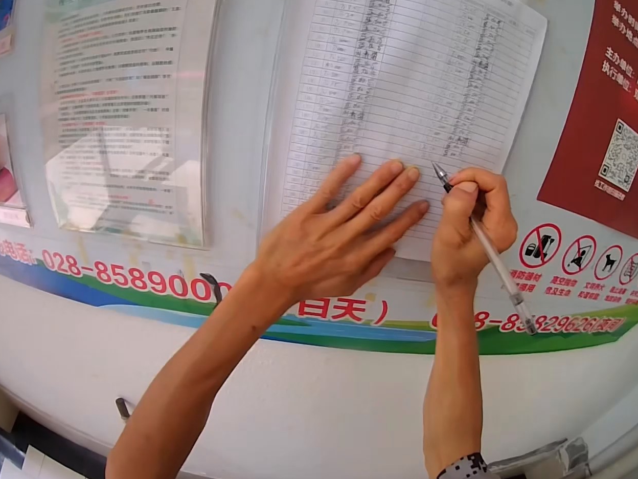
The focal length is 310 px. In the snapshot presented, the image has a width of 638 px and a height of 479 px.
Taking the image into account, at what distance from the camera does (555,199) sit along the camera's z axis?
26.9 cm

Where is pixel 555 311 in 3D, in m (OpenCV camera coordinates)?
(0.350, 0.105, 0.361)

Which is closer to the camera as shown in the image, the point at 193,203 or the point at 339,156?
the point at 339,156

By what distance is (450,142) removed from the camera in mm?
241

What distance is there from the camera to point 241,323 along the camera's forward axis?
10.20 inches

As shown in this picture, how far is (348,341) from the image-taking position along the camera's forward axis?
1.273ft

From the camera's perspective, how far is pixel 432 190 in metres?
0.268

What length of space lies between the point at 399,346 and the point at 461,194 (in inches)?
10.21

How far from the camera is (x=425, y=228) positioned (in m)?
0.280

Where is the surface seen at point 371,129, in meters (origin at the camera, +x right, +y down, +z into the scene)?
(0.041, -0.089, 0.238)

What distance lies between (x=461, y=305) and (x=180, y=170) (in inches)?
11.30

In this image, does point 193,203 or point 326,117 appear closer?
point 326,117

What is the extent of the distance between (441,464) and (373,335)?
0.623ft

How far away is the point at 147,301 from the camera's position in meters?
0.367

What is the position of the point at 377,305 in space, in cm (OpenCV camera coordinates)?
(6.7, 7.7, 35.3)

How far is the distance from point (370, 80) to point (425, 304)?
0.840 ft

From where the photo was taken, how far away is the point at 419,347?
0.409 m

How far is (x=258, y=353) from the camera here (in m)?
0.420

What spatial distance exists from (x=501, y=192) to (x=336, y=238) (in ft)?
0.454

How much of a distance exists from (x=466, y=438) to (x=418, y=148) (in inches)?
12.20
